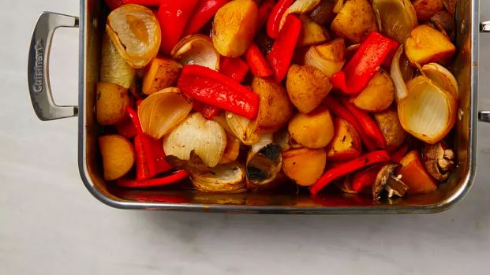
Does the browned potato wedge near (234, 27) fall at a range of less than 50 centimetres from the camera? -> no
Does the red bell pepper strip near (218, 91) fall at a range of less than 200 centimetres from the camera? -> yes
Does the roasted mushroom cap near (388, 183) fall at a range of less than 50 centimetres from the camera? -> no
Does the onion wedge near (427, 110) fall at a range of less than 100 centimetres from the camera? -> yes
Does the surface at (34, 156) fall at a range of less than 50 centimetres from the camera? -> no
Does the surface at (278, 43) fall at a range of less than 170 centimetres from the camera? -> yes
